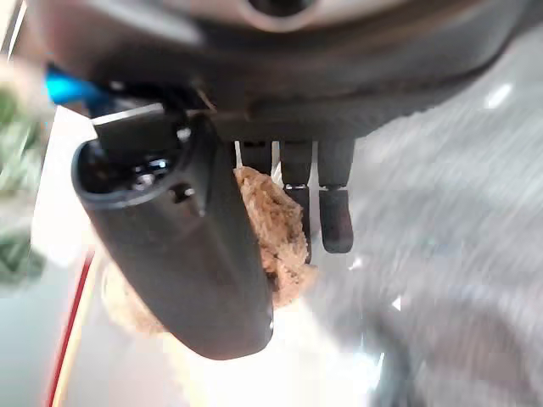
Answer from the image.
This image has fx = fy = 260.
**Question:** distance from camera to the spot at pixel (260, 310)? Answer in cm.
**Answer:** 8.8 centimetres

**Question:** How far apart are the spot at pixel (389, 104) and the spot at pixel (129, 267) in real space, point to point? Answer in cm.
**Answer:** 7.2 centimetres

**Question:** Depth to the spot at pixel (389, 104), please. Answer in cm.
**Answer:** 5.8 centimetres

**Question:** Need the closer of the spot at pixel (129, 267) and the spot at pixel (413, 282) to the camera.
**Answer:** The spot at pixel (129, 267)

**Question:** What depth would a depth sensor at the camera report for the spot at pixel (236, 238)? Answer in cm.
**Answer:** 7.1 centimetres

**Question:** Depth of the spot at pixel (150, 283) from the viewer? Answer in cm.
**Answer:** 6.6 centimetres

**Question:** How far off is the spot at pixel (164, 285) from whoever took this picture? Answer in cm.
**Answer:** 6.7 centimetres

**Question:** Distance between the spot at pixel (236, 238) and the spot at pixel (260, 310) please
Answer in cm.
**Answer:** 3.2 centimetres

